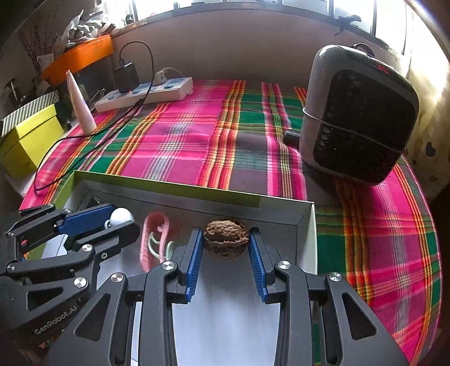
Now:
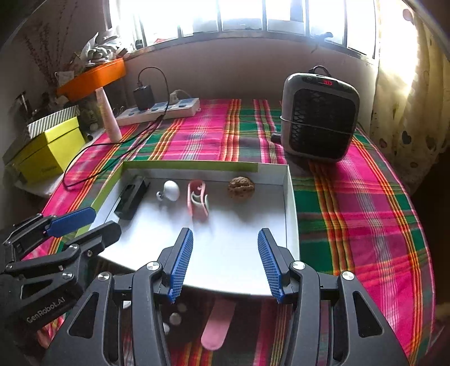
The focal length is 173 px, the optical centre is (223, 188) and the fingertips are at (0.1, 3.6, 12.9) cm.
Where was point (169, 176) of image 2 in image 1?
[129, 195]
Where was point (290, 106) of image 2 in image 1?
[322, 95]
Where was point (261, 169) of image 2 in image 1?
[265, 204]
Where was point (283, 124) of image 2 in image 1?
[307, 121]
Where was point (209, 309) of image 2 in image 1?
out of view
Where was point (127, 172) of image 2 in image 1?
[81, 184]
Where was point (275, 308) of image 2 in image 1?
out of view
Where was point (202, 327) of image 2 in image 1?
out of view
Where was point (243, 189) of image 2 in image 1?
[228, 246]
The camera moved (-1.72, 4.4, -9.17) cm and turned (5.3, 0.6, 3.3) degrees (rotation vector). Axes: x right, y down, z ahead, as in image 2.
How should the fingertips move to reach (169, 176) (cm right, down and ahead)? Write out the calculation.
In image 1: (129, 195)
Lens distortion: too large to triangulate
Estimated depth ≈ 24.2 cm
Right of the camera ≈ -7.8 cm
Down from the camera ≈ -1.8 cm
From the fingertips = (right, down, depth) − fingertips = (-7.8, -1.8, 24.2) − (0.1, 3.6, 12.9) = (-7.9, -5.4, 11.3) cm
Between the fingers? no
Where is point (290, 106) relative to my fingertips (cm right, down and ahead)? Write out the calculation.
In image 1: (322, 95)
Lens distortion: too large to triangulate
Estimated depth ≈ 20.7 cm
Right of the camera ≈ 9.2 cm
Down from the camera ≈ -11.4 cm
From the fingertips = (right, down, depth) − fingertips = (9.2, -11.4, 20.7) − (0.1, 3.6, 12.9) = (9.1, -15.0, 7.8) cm
Between the fingers? no
